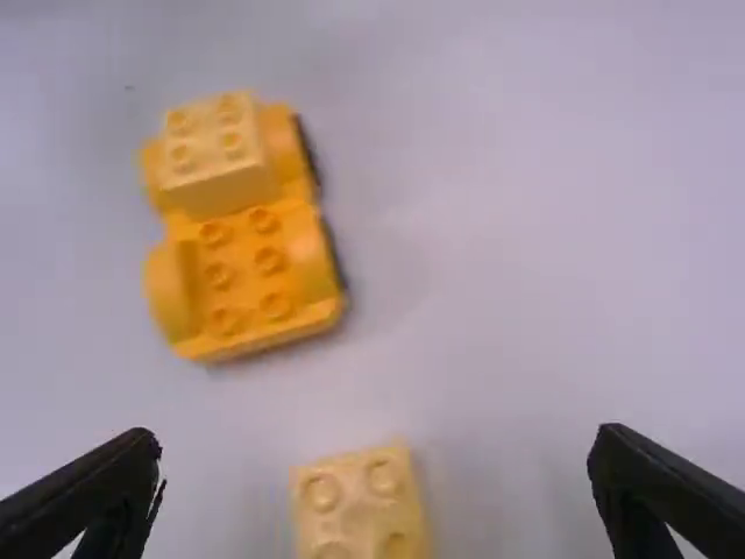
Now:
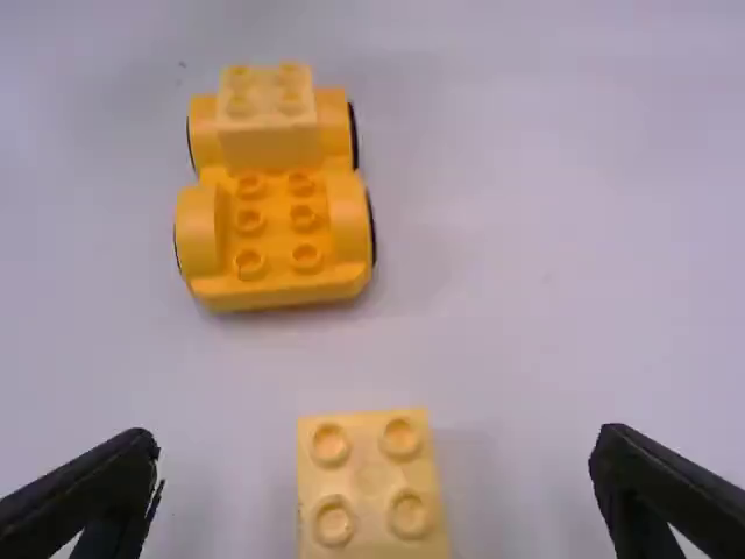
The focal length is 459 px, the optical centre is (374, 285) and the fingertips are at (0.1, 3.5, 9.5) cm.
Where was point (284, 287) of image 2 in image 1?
[259, 336]
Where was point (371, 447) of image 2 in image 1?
[358, 490]
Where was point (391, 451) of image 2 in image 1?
[376, 490]
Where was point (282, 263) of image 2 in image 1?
[252, 314]
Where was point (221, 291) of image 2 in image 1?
[200, 351]
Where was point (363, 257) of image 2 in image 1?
[331, 293]
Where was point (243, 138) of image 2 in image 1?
[193, 190]
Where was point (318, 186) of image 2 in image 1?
[278, 222]
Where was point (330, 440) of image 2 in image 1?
[320, 487]
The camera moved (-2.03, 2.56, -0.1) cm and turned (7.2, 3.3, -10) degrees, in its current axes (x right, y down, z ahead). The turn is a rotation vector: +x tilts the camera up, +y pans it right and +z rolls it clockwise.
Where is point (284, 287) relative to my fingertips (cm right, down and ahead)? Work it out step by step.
In image 1: (259, 336)
Lens distortion: small
With the camera's turn undone = (259, 336) rotated by (-7.2, -3.3, 10) degrees = (215, 373)
Shift in y = 373 − 287 = 86 px
Pixels from centre = 373 − 285 = 88 px
Depth = (focal length × move down − pixels from centre × move ahead) / shift = (459 × 2.56 − 88 × (-0.1)) / 86 = (1175.04 − (-8.8)) / 86 = 1183.84 / 86 = 13.8 cm
Right of the camera = (x − centre x) × depth / focal length = (284 − 374) × 13.8 / 459 = -2.7 cm
Down from the camera = (y − centre y) × depth / focal length = (287 − 285) × 13.8 / 459 = 0.1 cm
From the fingertips = (right, down, depth) − fingertips = (-2.7, 0.1, 13.8) − (0.1, 3.5, 9.5) = (-2.8, -3.4, 4.3) cm
Between the fingers? no
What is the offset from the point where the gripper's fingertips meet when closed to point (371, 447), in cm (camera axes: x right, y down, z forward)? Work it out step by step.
In image 1: (358, 490)
Lens distortion: small
With the camera's turn undone = (358, 490) rotated by (-7.2, -3.3, 10) degrees = (286, 556)
Shift in y = 556 − 447 = 109 px
Pixels from centre = 556 − 285 = 271 px
Depth = (focal length × move down − pixels from centre × move ahead) / shift = (459 × 2.56 − 271 × (-0.1)) / 109 = (1175.04 − (-27.1)) / 109 = 1202.14 / 109 = 11.0 cm
Right of the camera = (x − centre x) × depth / focal length = (371 − 374) × 11.0 / 459 = -0.1 cm
Down from the camera = (y − centre y) × depth / focal length = (447 − 285) × 11.0 / 459 = 3.9 cm
From the fingertips = (right, down, depth) − fingertips = (-0.1, 3.9, 11.0) − (0.1, 3.5, 9.5) = (-0.2, 0.4, 1.5) cm
Between the fingers? maybe
